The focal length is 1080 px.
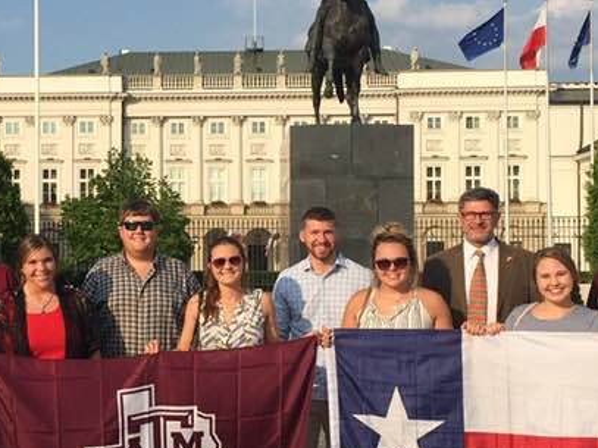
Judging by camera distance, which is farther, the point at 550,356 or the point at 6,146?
the point at 6,146

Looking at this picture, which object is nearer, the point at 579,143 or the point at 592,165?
the point at 592,165

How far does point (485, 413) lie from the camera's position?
5.49 meters

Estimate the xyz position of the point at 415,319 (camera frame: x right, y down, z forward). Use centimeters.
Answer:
(57, 48, 555)

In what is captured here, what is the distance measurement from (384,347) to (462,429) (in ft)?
1.84

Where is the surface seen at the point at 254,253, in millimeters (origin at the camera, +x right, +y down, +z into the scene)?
(-2683, 1780, 65377)

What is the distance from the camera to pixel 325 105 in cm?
7634

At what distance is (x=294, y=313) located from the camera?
595 centimetres

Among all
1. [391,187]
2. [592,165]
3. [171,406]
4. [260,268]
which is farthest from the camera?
[260,268]

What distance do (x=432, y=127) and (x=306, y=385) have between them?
7612cm

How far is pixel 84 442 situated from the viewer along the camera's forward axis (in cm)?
517

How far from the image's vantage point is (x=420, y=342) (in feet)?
18.0

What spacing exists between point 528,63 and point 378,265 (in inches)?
1412

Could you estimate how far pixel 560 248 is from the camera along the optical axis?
544 cm

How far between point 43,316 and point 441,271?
2.28 m

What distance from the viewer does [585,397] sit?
5.43 metres

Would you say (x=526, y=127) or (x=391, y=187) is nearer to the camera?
(x=391, y=187)

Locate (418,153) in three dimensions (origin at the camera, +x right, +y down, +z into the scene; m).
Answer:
(8.32, -4.98, 79.22)

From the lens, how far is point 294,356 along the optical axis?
5.38 meters

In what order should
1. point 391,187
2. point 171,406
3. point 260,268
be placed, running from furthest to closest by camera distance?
1. point 260,268
2. point 391,187
3. point 171,406

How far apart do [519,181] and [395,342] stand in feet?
254

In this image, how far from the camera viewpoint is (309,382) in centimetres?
542

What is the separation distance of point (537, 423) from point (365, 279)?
3.81 ft
